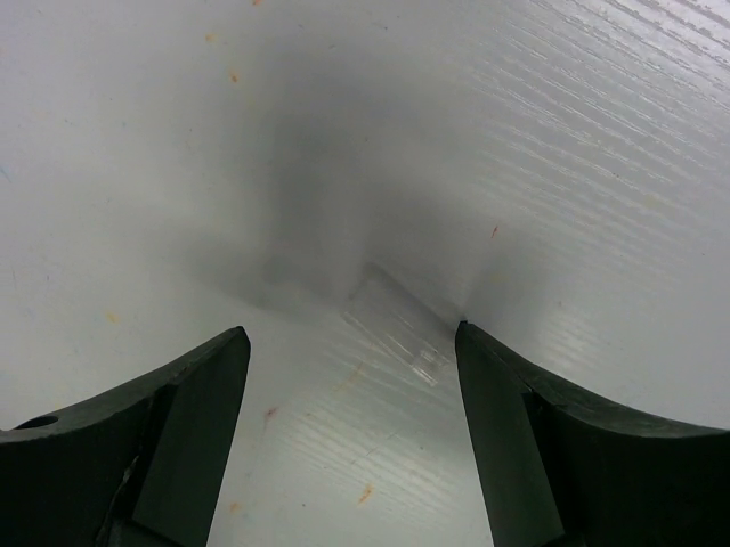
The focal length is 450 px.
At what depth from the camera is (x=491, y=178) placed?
0.13 metres

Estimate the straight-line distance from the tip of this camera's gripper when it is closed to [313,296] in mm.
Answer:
20

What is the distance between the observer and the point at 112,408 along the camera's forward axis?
0.08m

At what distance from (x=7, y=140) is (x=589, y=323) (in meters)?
0.21

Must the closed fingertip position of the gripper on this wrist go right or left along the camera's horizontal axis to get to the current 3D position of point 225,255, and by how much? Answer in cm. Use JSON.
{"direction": "left", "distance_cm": 4.5}

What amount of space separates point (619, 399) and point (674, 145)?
81 millimetres

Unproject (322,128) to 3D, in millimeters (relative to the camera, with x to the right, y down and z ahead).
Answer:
(-13, -43, 132)

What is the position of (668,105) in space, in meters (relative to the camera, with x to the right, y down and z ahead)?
(0.074, -0.042, 0.110)

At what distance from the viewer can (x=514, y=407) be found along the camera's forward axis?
0.09 meters

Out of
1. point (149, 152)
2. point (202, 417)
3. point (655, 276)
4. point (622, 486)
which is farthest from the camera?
point (149, 152)

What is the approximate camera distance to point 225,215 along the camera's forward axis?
5.94 inches

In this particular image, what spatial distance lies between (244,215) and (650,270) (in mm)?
125

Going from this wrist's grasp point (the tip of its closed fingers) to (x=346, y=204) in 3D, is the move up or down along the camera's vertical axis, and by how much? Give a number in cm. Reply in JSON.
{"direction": "up", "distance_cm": 4.2}

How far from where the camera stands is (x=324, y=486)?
195 millimetres

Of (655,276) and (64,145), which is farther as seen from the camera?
(64,145)

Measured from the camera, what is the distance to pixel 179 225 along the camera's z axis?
0.16 m

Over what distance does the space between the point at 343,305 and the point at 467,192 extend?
0.06 meters

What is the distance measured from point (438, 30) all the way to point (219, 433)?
0.393ft

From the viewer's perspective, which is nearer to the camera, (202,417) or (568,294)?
(202,417)

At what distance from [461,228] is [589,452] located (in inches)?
3.28

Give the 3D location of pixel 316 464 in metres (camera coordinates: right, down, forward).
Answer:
(-0.022, 0.080, 0.190)

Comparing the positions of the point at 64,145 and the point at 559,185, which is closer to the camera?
the point at 559,185

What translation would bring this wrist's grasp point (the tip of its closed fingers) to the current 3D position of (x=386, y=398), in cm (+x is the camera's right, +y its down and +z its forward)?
(1.2, 2.6, 1.8)

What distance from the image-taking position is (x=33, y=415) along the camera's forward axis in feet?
0.74

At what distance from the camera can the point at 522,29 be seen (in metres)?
0.11

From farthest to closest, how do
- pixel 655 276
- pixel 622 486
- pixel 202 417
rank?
1. pixel 655 276
2. pixel 202 417
3. pixel 622 486

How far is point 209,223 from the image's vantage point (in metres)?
0.15
